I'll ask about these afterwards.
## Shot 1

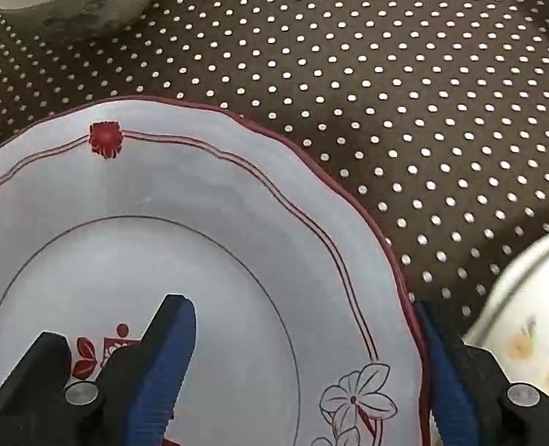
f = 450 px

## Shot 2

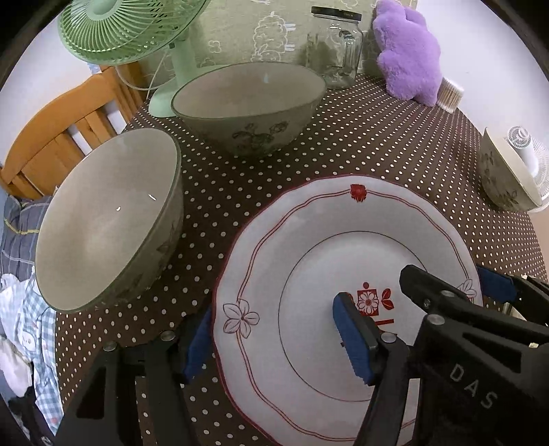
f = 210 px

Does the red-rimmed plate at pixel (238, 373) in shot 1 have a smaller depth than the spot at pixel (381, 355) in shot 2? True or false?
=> false
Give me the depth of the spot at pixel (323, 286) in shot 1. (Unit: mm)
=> 114
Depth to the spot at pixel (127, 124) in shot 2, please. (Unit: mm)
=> 243
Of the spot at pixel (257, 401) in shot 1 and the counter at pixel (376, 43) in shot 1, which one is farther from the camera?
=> counter at pixel (376, 43) in shot 1
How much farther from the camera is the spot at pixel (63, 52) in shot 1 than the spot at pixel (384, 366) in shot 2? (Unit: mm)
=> 193
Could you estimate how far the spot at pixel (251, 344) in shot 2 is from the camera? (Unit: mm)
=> 95
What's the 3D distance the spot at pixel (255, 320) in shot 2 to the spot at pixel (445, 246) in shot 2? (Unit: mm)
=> 135
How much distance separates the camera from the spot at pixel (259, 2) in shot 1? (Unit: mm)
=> 246
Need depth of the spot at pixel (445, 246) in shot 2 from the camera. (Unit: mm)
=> 114
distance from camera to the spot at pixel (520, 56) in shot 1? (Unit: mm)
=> 220
